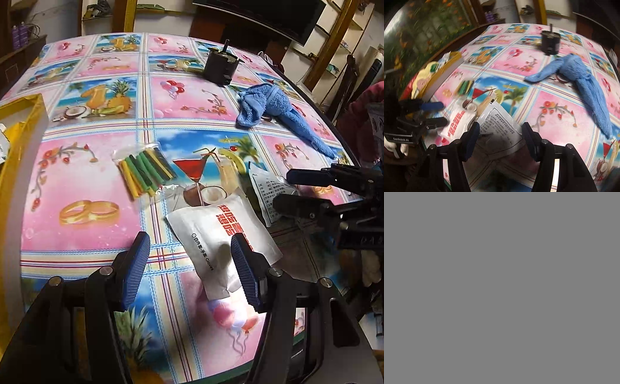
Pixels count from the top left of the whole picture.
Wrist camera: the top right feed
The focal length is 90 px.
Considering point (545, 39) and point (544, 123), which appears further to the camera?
point (545, 39)

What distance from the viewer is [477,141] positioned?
0.131 meters

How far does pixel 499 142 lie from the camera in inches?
4.85

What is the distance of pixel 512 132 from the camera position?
0.414ft

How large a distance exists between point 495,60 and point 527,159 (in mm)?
251

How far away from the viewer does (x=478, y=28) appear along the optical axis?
1.070 metres

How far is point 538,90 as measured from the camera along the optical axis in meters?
0.157

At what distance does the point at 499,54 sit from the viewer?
264mm

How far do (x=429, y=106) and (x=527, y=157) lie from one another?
0.213 metres

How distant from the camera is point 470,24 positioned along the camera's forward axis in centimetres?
97.6

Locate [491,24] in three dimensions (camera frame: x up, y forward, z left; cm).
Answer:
(124.0, 109.7, 14.9)

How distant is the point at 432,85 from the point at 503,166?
0.293 m

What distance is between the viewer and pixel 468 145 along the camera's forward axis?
79 mm

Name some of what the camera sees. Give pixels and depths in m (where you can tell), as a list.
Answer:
- white packet (458, 122): 0.145 m
- black motor-like block (551, 42): 0.178 m
- yellow box (443, 76): 0.257 m
- blue towel (583, 78)

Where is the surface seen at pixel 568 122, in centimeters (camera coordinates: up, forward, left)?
(-3.5, 11.1, -10.7)

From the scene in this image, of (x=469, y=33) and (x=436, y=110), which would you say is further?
(x=469, y=33)

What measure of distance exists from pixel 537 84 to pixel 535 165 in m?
0.139

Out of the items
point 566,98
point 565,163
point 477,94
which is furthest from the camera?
point 477,94
